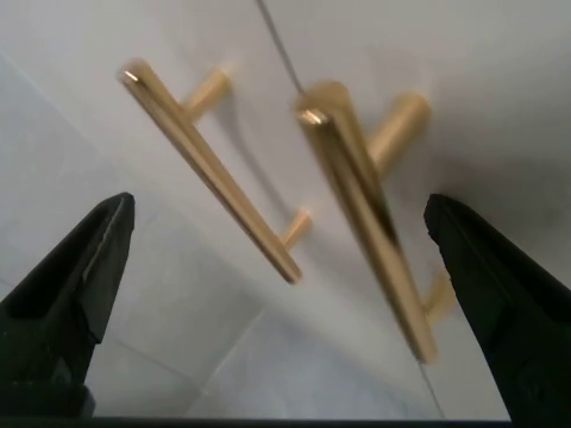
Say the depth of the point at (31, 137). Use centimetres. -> 45.2 centimetres.
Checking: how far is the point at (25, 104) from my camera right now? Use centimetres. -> 43.6 centimetres.
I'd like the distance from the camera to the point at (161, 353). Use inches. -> 28.3 inches.
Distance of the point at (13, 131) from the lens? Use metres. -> 0.435 metres.
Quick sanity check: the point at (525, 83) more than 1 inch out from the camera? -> Yes.
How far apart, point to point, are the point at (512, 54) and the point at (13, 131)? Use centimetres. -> 51.4 centimetres.
